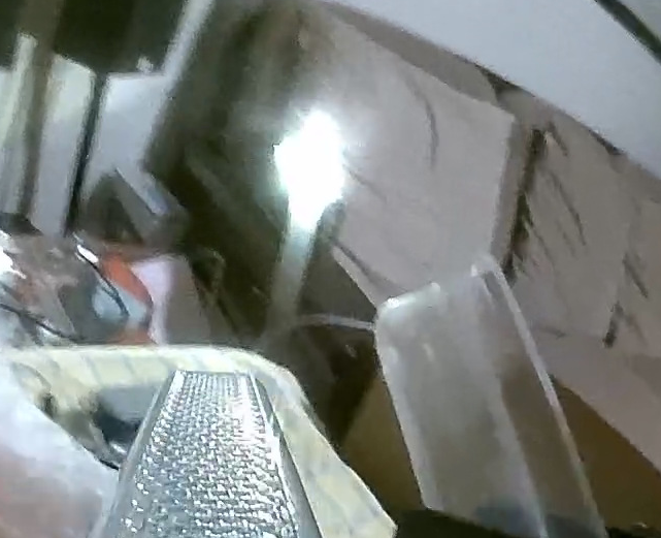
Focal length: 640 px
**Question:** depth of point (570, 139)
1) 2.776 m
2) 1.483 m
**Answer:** 2) 1.483 m

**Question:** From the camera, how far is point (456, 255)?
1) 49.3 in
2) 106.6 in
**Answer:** 1) 49.3 in

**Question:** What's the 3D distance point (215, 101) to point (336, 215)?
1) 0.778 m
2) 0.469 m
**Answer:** 2) 0.469 m

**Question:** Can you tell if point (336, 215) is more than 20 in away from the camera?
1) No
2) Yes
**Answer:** 2) Yes

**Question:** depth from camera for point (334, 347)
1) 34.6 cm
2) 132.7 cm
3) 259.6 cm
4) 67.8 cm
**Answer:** 4) 67.8 cm

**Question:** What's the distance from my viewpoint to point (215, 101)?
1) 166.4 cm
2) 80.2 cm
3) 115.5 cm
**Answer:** 3) 115.5 cm

